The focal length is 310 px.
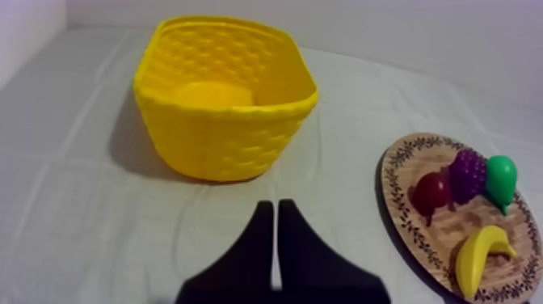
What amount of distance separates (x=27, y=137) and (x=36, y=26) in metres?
0.300

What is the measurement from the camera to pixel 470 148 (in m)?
0.512

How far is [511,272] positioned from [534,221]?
0.162 m

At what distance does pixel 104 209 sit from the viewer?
30.2 cm

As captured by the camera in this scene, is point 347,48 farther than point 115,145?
Yes

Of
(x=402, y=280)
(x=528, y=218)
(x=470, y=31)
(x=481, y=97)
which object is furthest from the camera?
(x=481, y=97)

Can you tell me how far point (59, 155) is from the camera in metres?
0.339

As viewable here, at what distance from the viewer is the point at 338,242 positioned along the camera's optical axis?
33.1 centimetres

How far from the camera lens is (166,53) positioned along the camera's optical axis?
0.402 m

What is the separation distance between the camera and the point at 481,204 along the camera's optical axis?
0.416m

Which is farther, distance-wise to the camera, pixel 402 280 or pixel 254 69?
pixel 254 69

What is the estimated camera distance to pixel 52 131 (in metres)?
0.366

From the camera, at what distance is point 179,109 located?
0.876 ft

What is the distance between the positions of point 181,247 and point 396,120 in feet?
1.431

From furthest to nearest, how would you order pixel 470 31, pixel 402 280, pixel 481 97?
pixel 481 97 > pixel 470 31 > pixel 402 280

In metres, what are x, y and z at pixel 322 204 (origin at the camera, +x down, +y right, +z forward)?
(0.060, 0.061, 0.368)

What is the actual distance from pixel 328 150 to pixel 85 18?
2.020 ft

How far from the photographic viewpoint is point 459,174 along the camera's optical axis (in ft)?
1.292

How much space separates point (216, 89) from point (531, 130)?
34.95 inches

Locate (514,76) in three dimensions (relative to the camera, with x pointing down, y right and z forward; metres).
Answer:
(-0.242, 0.756, 0.730)

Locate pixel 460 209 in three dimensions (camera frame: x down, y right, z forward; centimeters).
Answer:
(8.3, 28.2, 39.9)

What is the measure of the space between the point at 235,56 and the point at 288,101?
13.9 centimetres

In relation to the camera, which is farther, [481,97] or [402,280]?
[481,97]
